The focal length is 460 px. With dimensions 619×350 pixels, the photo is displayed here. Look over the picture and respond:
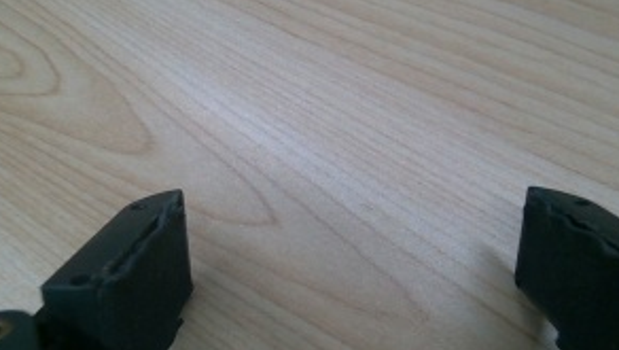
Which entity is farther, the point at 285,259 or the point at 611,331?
the point at 285,259

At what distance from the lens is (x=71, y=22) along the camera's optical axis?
14.7 cm

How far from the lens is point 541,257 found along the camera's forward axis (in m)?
0.08

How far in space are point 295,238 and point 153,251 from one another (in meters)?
0.04

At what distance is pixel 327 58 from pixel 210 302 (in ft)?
0.25

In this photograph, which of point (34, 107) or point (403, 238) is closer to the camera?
point (403, 238)

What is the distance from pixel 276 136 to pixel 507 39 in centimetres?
7.8

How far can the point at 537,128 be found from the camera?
12.3 cm

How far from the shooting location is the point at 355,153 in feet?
0.39

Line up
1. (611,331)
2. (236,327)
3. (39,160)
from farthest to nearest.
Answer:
(39,160) → (236,327) → (611,331)

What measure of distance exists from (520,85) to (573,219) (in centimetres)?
6.8

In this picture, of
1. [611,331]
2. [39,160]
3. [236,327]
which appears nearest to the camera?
[611,331]

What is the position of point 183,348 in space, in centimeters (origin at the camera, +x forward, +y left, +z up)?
(9.6, 2.6, -3.7)

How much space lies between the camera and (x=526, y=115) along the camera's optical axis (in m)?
0.13

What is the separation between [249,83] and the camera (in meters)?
0.13

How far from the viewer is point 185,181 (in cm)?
11.7

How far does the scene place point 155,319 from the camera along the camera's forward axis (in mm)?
72

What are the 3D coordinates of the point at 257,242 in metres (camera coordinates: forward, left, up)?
(0.108, 0.012, -0.016)

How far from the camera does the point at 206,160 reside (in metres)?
0.12

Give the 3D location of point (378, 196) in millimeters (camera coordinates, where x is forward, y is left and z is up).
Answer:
(114, -17, -5)

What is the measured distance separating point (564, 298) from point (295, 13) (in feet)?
0.37

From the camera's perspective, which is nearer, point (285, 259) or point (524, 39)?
point (285, 259)

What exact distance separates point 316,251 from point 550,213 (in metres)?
0.05
